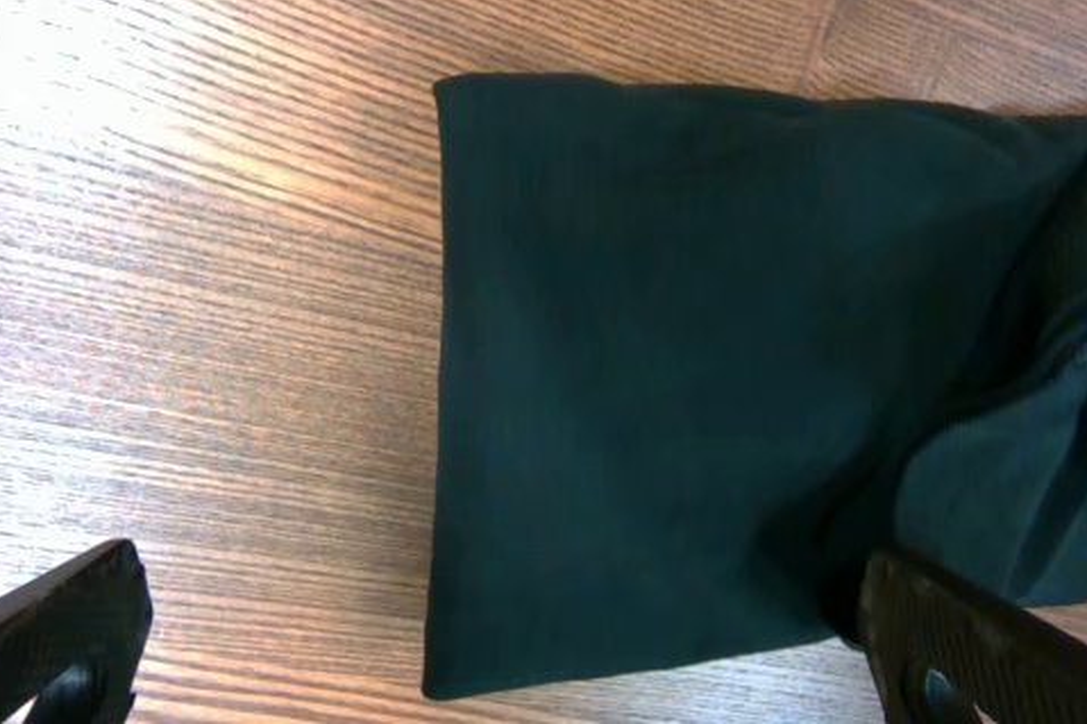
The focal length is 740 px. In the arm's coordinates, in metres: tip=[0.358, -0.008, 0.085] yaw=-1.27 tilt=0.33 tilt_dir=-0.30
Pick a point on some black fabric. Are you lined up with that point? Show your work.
Black fabric: at (838, 330)
Going straight down, the gripper lands at: (434, 377)
Error right in the picture ≈ 0.118 m
Error up in the picture ≈ 0.008 m
Picture right, in the arm's axes = (cos(yaw), sin(yaw)) = (cos(-1.27), sin(-1.27)) = (0.296, -0.955)
Picture up, in the arm's axes = (-sin(yaw), cos(yaw)) = (0.955, 0.296)
Move = error right · picture right + error up · picture up = 0.118 · (0.296, -0.955) + 0.008 · (0.955, 0.296) = (0.043, -0.110) m
Target = tip + move = (0.358, -0.008) + (0.043, -0.110) = (0.401, -0.118) m
Length of the move = √(0.043² + (-0.110)²) = 0.118 m
Lined up (within 0.02 m)? 0.118 ≥ 0.02, so no
